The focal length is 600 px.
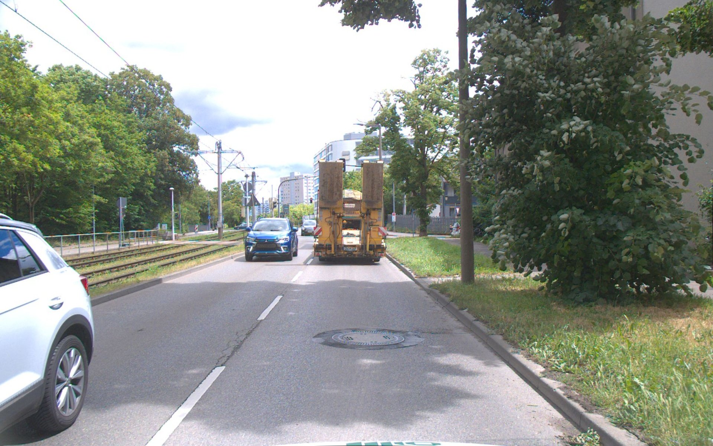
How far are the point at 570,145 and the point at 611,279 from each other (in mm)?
2683

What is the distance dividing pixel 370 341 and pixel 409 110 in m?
35.5

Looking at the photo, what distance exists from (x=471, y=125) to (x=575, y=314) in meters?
5.04

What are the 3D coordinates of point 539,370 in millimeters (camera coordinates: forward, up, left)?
(5777, -1385, -1707)

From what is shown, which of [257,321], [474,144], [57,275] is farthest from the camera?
[474,144]

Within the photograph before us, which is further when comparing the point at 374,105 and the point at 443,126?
the point at 374,105

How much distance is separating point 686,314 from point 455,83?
4812 millimetres

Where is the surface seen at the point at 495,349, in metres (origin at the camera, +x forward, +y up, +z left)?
(7.10, -1.47, -1.58)

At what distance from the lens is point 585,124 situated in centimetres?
874

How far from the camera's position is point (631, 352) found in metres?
5.79

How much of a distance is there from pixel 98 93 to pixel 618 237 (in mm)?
62925

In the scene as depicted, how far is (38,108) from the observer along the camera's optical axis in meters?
34.1

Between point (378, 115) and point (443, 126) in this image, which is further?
point (378, 115)

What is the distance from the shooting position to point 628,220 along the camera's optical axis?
8536 millimetres

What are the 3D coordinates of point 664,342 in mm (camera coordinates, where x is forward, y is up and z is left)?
(6152, -1202, -3097)

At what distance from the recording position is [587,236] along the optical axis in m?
9.05

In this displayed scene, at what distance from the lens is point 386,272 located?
58.9 ft

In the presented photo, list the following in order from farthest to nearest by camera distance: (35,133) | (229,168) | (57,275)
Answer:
(229,168) → (35,133) → (57,275)

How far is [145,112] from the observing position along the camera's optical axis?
2568 inches

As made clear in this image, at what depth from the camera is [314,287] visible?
13.9 metres

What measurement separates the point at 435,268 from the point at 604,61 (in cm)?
851

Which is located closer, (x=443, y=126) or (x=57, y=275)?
(x=57, y=275)

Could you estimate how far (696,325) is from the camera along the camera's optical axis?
7.29 meters
